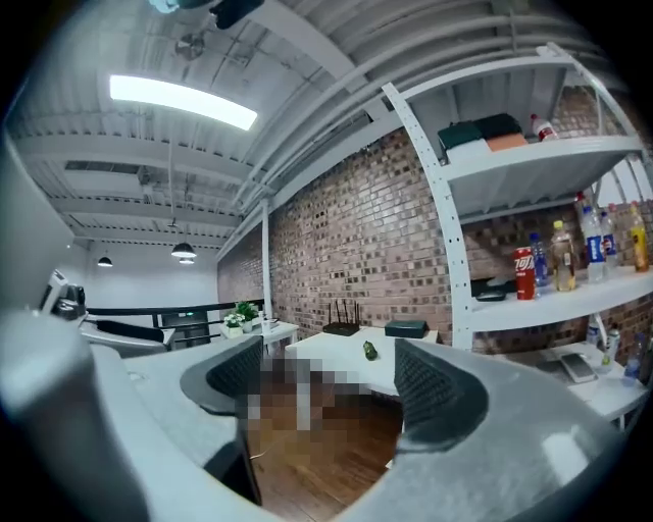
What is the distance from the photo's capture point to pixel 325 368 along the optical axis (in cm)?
65.2

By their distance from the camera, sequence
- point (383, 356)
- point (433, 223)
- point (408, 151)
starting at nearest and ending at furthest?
1. point (383, 356)
2. point (433, 223)
3. point (408, 151)

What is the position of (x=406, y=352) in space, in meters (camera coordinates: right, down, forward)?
(0.043, 0.049, 0.072)

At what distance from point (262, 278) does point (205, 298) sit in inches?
156.50

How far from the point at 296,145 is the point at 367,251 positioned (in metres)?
1.321

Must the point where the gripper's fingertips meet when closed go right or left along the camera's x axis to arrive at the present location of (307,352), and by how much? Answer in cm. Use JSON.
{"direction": "left", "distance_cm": 10.8}

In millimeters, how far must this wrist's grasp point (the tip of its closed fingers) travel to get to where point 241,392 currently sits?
62

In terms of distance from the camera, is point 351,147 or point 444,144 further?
point 351,147

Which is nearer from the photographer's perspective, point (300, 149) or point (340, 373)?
point (340, 373)

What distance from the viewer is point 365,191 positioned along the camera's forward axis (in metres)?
1.251

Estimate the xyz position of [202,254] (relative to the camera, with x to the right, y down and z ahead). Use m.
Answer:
(-4.524, -0.301, 4.692)

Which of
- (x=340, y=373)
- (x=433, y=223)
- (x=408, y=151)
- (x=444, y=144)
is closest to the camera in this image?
(x=444, y=144)

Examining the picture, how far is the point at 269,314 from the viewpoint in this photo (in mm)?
2042

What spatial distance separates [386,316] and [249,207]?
2.892 metres

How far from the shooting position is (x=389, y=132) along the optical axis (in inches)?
42.19

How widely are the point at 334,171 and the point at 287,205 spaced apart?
0.888 metres

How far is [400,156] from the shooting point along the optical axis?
1028 mm

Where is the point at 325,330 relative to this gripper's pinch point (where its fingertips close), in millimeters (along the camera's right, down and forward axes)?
(-4, 478, 1033)

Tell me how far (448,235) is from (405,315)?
808 mm

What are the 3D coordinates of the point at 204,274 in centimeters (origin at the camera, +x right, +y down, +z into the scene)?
(-444.5, 43.9, 471.1)

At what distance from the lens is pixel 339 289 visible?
1405 mm

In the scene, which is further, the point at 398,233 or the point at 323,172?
the point at 323,172

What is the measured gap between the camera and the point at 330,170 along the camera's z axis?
1547 millimetres

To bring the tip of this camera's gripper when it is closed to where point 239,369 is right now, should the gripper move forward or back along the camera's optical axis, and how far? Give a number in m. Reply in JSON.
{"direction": "back", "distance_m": 0.046}

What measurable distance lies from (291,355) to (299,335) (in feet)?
3.412

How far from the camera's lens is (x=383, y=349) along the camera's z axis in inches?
29.76

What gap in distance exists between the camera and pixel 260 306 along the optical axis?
2125 millimetres
